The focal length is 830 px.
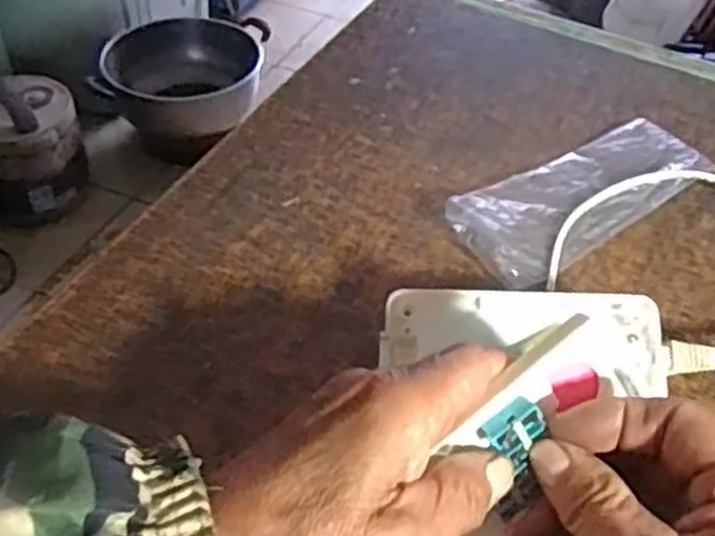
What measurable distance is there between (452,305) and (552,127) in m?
0.20

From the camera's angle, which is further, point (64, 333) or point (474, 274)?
point (474, 274)

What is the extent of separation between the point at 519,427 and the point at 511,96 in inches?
12.25

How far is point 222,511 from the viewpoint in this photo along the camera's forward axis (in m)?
0.25

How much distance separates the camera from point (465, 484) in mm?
276

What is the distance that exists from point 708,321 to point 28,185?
129.4 cm

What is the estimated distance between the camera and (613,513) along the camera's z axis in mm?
268

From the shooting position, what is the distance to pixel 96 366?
1.256 ft

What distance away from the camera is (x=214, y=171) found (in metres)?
0.48

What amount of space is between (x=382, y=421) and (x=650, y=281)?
0.804ft

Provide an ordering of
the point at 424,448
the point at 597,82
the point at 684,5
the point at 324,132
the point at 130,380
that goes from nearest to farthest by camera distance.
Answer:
the point at 424,448
the point at 130,380
the point at 324,132
the point at 597,82
the point at 684,5

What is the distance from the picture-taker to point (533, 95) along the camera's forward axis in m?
0.56

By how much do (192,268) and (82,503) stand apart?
0.20 meters

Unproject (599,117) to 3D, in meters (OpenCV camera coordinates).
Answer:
(0.159, -0.099, 0.545)

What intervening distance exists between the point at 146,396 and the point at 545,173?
26.7cm

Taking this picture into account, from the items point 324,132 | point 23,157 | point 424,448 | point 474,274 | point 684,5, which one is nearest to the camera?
point 424,448

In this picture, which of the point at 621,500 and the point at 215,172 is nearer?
the point at 621,500

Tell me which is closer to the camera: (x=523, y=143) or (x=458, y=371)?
(x=458, y=371)

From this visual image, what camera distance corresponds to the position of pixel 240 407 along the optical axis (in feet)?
1.23

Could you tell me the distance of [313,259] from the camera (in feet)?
1.43

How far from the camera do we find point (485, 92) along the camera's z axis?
0.56 m

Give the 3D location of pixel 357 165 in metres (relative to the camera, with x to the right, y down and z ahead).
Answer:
(0.000, -0.061, 0.495)

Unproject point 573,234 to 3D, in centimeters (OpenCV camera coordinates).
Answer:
(12.1, -1.9, 46.3)
